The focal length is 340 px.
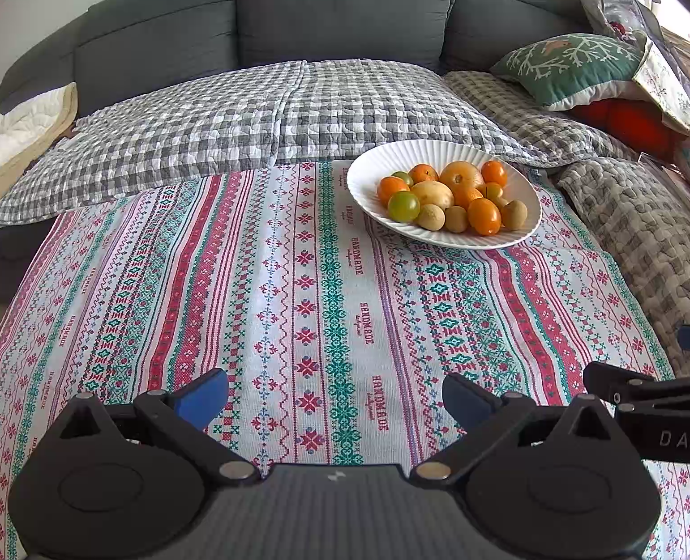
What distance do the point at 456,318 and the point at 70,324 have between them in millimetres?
387

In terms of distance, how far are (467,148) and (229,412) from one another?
0.40 m

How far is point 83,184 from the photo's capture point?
1.359 ft

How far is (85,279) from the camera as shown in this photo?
0.31 m

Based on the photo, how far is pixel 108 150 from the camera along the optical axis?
423 millimetres

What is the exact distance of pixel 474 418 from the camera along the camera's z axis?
0.344ft

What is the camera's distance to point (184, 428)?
0.07 metres

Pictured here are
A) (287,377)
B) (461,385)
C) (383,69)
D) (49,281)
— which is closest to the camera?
(461,385)

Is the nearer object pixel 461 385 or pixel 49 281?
pixel 461 385

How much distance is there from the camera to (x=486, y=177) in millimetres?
337

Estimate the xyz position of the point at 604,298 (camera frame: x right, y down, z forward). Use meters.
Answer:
(0.268, 0.015, 0.266)

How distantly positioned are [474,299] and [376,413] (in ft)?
0.44

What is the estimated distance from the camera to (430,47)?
0.72 metres

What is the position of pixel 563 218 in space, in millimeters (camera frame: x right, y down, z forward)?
(280, -81, 356)

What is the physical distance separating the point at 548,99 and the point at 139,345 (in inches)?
26.52

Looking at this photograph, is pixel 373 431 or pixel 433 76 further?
pixel 433 76

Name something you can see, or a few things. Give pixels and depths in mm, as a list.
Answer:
- striped embroidered cloth [265,304]: 276 mm

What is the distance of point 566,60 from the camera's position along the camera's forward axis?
1.306 ft
